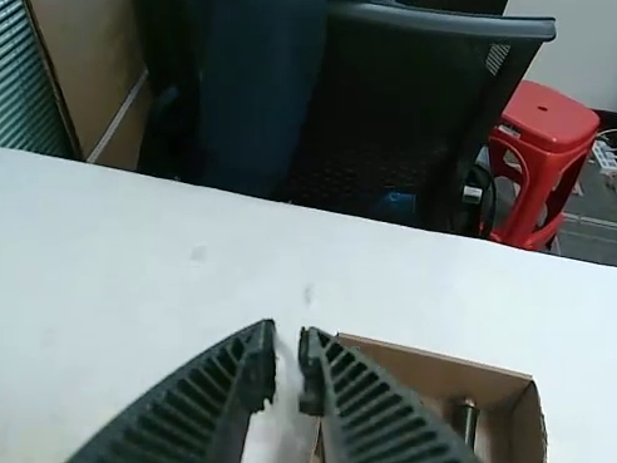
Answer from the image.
From the camera, how far is the point at (384, 74) (mm)?

The depth is 680 millimetres.

Estimate depth: the point at (0, 52). Measure in mm.

It's roughly 1101 millimetres from the lens.

Could you figure out which of the point at (613, 65) and the point at (95, 88) is farther away?

the point at (613, 65)

Need to know the nearer one: the point at (134, 270) or the point at (528, 5).

the point at (134, 270)

Depth to the point at (433, 313), please. Measure in mm.

506 millimetres, roughly.

In the actual world, the point at (433, 313) is how far from the point at (613, 65) (mm)?

Looks like 2061 millimetres.

